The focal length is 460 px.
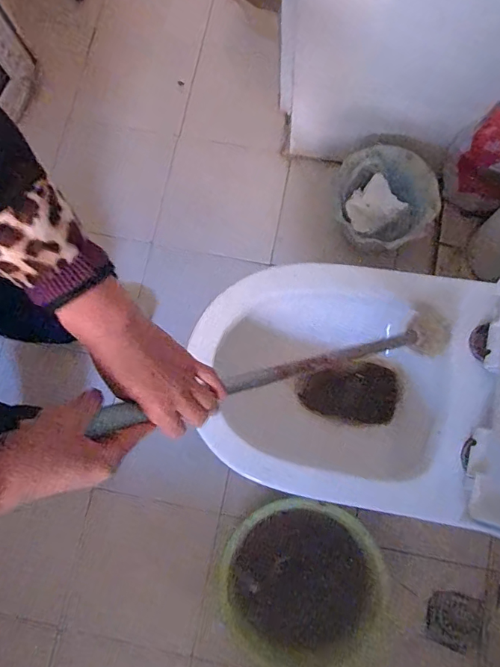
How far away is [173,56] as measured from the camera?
1.270m

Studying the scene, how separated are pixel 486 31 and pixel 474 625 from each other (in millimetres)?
1107

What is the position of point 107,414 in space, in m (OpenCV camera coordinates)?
(-0.126, 0.072, 0.409)

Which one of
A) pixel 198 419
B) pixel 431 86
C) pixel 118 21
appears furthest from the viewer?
pixel 118 21

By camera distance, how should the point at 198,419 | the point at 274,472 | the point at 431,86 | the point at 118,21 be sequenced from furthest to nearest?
the point at 118,21 > the point at 431,86 > the point at 274,472 > the point at 198,419

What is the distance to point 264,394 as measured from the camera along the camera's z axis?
2.709 feet

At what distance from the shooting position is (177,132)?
4.137 feet

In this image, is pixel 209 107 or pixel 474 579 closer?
pixel 474 579

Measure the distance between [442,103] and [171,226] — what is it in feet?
2.160

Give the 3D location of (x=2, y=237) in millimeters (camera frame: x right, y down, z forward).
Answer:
(-169, -65, 324)

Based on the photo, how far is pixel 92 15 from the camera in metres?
1.267

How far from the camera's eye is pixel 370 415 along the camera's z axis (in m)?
0.785

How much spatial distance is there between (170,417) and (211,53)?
3.836 feet

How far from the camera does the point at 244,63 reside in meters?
1.236

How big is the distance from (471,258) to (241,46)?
2.624 feet

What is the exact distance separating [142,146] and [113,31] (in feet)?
1.033

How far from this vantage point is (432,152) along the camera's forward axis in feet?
3.337

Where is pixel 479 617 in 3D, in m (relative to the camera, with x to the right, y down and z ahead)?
(0.468, 0.580, 0.900)

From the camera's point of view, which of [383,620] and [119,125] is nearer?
[383,620]

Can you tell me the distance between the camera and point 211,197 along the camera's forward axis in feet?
3.958

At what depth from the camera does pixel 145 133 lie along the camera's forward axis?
1254 millimetres

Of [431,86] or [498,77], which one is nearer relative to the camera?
[498,77]

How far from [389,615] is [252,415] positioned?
0.559 metres
